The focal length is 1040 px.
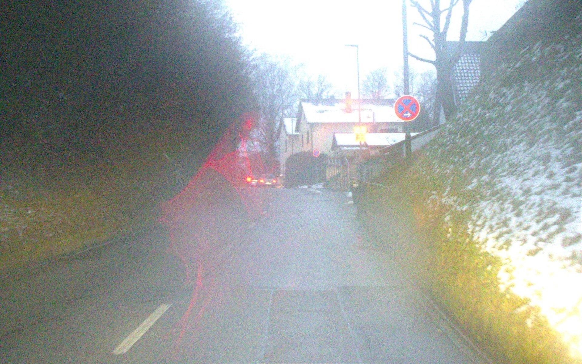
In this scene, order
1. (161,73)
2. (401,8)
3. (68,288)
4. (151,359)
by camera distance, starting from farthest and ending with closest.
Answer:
(161,73), (401,8), (68,288), (151,359)

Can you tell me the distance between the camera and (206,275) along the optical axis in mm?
14592

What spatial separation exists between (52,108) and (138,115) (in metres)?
9.96

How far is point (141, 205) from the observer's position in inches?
1134

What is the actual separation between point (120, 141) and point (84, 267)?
15090 mm

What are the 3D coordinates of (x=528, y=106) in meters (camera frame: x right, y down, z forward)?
(3.16, -0.93, 13.71)

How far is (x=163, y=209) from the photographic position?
32.1m

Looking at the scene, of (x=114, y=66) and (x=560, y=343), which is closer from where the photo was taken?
(x=560, y=343)

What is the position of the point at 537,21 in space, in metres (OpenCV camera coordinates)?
(4.10, -2.57, 17.10)

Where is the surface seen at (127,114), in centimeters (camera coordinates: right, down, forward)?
(-483, -190, 3098)

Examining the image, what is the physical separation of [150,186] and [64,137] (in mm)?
4705

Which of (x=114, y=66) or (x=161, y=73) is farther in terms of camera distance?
(x=161, y=73)

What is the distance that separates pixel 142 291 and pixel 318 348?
15.5ft

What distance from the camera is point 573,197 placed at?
8.87 meters

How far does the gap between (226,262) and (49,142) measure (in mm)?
8477

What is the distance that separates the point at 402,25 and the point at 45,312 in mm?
14134

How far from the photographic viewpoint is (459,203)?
13.1 meters

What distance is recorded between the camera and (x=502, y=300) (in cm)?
839

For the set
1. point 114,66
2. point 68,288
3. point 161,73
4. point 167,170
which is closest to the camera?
point 68,288

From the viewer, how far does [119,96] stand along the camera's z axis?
30.0m

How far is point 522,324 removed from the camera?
7.59 metres

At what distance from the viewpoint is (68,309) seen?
11361 millimetres

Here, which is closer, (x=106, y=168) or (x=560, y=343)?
(x=560, y=343)
